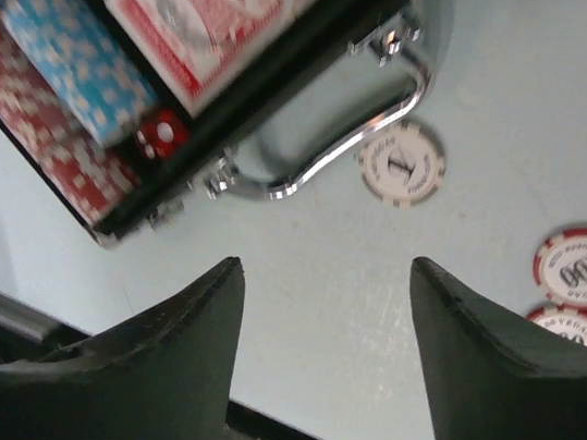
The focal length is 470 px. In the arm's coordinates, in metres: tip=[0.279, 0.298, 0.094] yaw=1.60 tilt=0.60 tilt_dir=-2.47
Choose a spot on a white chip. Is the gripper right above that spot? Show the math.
White chip: pixel (402, 160)
Spot straight below the gripper: (396, 180)
Error right in the image ≈ 0.002 m
Error up in the image ≈ 0.010 m
Image right, in the arm's axes = (cos(yaw), sin(yaw)) = (cos(1.60), sin(1.60)) = (-0.029, 1.000)
Image up, in the arm's axes = (-sin(yaw), cos(yaw)) = (-1.000, -0.029)
Move = error right × image right + error up × image up = 0.002 × (-0.029, 1.000) + 0.010 × (-1.000, -0.029) = (-0.010, 0.002) m
Goal = tip + move = (0.279, 0.298) + (-0.010, 0.002) = (0.269, 0.300) m
Distance to move = √((-0.010)² + 0.002²) = 0.010 m
Lined up (within 0.02 m)? 0.010 < 0.02, so yes
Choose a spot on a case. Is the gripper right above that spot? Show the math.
Case: pixel (120, 193)
Spot straight below the gripper: (396, 180)
Error right in the image ≈ -0.130 m
Error up in the image ≈ -0.008 m
Image right, in the arm's axes = (cos(yaw), sin(yaw)) = (cos(1.60), sin(1.60)) = (-0.029, 1.000)
Image up, in the arm's axes = (-sin(yaw), cos(yaw)) = (-1.000, -0.029)
Move = error right × image right + error up × image up = -0.130 × (-0.029, 1.000) + (-0.008) × (-1.000, -0.029) = (0.012, -0.130) m
Goal = tip + move = (0.279, 0.298) + (0.012, -0.130) = (0.291, 0.168) m
Distance to move = √(0.012² + (-0.130)²) = 0.131 m
Lined up (within 0.02 m)? 0.131 ≥ 0.02, so no
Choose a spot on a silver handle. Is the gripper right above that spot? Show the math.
Silver handle: pixel (389, 41)
Spot straight below the gripper: (396, 180)
Error right in the image ≈ 0.003 m
Error up in the image ≈ 0.064 m
Image right, in the arm's axes = (cos(yaw), sin(yaw)) = (cos(1.60), sin(1.60)) = (-0.029, 1.000)
Image up, in the arm's axes = (-sin(yaw), cos(yaw)) = (-1.000, -0.029)
Move = error right × image right + error up × image up = 0.003 × (-0.029, 1.000) + 0.064 × (-1.000, -0.029) = (-0.064, 0.001) m
Goal = tip + move = (0.279, 0.298) + (-0.064, 0.001) = (0.215, 0.299) m
Distance to move = √((-0.064)² + 0.001²) = 0.064 m
Lined up (within 0.02 m)? 0.064 ≥ 0.02, so no
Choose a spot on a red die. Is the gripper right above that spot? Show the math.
Red die: pixel (161, 133)
Spot straight below the gripper: (396, 180)
Error right in the image ≈ -0.101 m
Error up in the image ≈ 0.024 m
Image right, in the arm's axes = (cos(yaw), sin(yaw)) = (cos(1.60), sin(1.60)) = (-0.029, 1.000)
Image up, in the arm's axes = (-sin(yaw), cos(yaw)) = (-1.000, -0.029)
Move = error right × image right + error up × image up = -0.101 × (-0.029, 1.000) + 0.024 × (-1.000, -0.029) = (-0.021, -0.102) m
Goal = tip + move = (0.279, 0.298) + (-0.021, -0.102) = (0.258, 0.196) m
Distance to move = √((-0.021)² + (-0.102)²) = 0.104 m
Lined up (within 0.02 m)? 0.104 ≥ 0.02, so no
